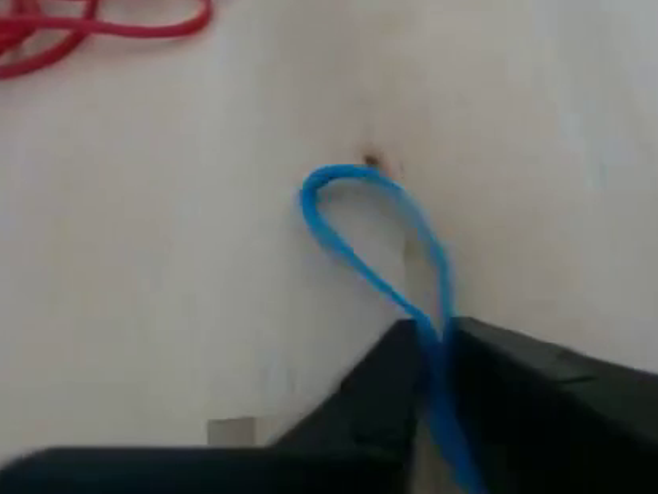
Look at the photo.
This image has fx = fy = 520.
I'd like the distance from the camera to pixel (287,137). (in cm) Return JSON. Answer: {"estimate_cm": 12.3}
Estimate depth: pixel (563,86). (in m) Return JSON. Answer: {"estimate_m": 0.125}
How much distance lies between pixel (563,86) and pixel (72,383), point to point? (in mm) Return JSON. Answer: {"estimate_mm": 128}
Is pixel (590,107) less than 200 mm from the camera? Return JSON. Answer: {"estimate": true}
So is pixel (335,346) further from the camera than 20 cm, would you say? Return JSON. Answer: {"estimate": false}
